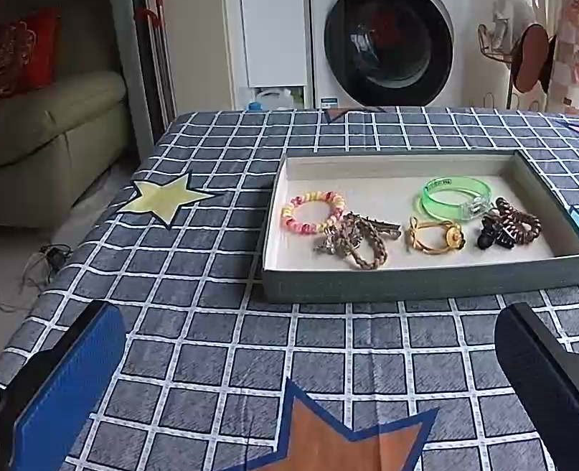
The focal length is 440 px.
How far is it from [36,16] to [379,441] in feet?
6.137

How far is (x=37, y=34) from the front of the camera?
1414 mm

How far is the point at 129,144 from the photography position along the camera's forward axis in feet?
5.139

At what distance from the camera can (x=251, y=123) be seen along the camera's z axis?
2.267 feet

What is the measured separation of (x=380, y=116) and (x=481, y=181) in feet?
0.856

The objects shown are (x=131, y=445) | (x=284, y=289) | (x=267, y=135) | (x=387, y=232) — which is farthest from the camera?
(x=267, y=135)

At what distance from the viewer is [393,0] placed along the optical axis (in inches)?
51.50

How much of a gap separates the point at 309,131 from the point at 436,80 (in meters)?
0.939

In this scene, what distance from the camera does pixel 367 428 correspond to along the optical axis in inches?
10.50

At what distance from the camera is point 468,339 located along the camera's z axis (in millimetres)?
314

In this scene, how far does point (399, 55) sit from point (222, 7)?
2.090 ft

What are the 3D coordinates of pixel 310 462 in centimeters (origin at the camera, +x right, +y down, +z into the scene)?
(1.1, 14.1, 25.0)

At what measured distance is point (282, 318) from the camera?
1.159ft

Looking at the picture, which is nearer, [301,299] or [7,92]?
[301,299]

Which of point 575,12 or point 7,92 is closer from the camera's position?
point 575,12

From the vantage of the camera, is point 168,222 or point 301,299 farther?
point 168,222

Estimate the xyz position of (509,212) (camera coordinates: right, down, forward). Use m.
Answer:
(0.217, -0.018, 0.401)

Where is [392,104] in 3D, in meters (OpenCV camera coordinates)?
(0.372, -0.470, 1.525)

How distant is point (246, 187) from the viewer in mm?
529

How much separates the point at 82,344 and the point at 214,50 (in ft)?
4.465

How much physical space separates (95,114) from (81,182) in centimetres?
21.7

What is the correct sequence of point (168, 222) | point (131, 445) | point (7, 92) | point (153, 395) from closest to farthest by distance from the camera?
point (131, 445)
point (153, 395)
point (168, 222)
point (7, 92)

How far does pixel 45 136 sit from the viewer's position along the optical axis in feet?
3.521
